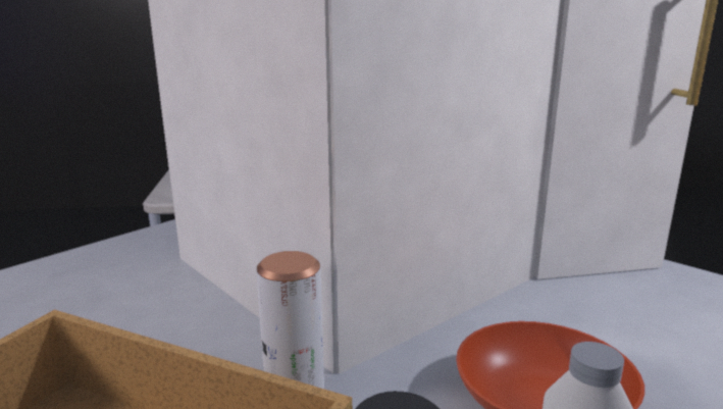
Q1. How far is the can near [292, 316] from where the picture was taken?
(A) 78.3 cm
(B) 46.7 cm
A1. (B) 46.7 cm

Q2. Let me know the depth of the surface at [255, 264].
(A) 63.1 cm
(B) 337.6 cm
(C) 110.4 cm
(D) 193.1 cm
A2. (A) 63.1 cm

Q3. From where this photo was taken, how far away is the surface at [670, 12]?
(A) 32.6 cm
(B) 65.8 cm
A3. (B) 65.8 cm

Q4. need distance the surface at [665, 366] to the can near [292, 316]
(A) 21.8 cm
(B) 36.8 cm
(C) 12.9 cm
A4. (B) 36.8 cm

Q5. Is the gap between the camera and the surface at [471, 117] smaller than 30 cm?
(A) Yes
(B) No
A5. (B) No

